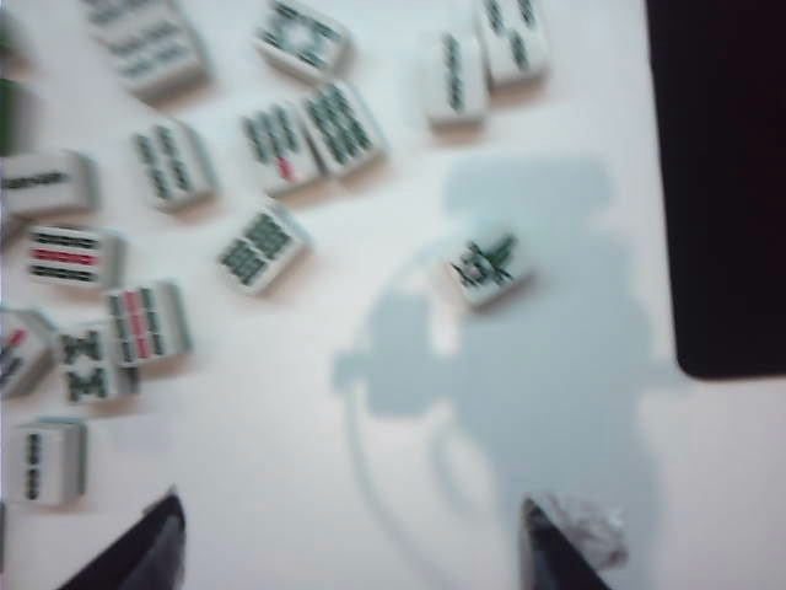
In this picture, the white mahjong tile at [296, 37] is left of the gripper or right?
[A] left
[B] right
[A] left
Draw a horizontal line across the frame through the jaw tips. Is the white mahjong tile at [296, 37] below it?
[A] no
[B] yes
[A] no
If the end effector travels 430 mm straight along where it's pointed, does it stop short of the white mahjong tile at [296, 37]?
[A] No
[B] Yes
[A] No
